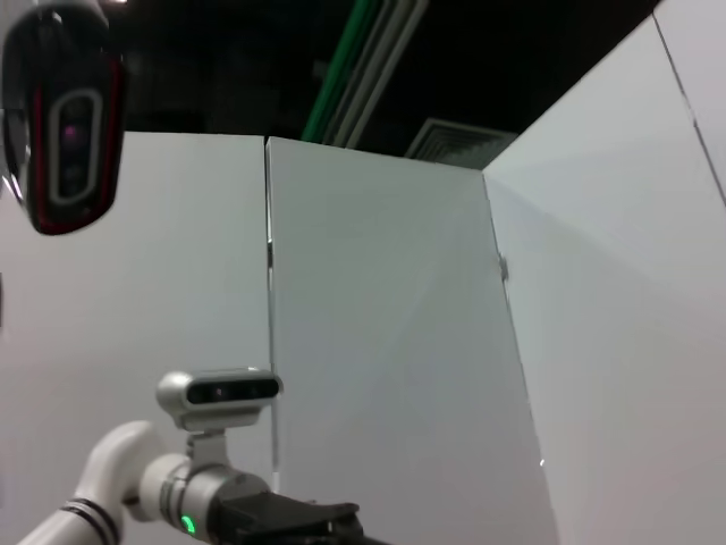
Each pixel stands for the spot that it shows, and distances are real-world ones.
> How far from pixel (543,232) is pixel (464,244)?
13.9 centimetres
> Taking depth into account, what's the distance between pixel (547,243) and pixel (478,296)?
14.0 centimetres
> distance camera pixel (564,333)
102.0 centimetres
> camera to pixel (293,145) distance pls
115.6 centimetres
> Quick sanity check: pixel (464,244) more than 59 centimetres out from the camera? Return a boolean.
True
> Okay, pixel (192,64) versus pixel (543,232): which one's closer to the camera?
Pixel (543,232)
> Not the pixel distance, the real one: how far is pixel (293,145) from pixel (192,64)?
180.1 centimetres
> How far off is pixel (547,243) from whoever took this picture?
109.0 centimetres
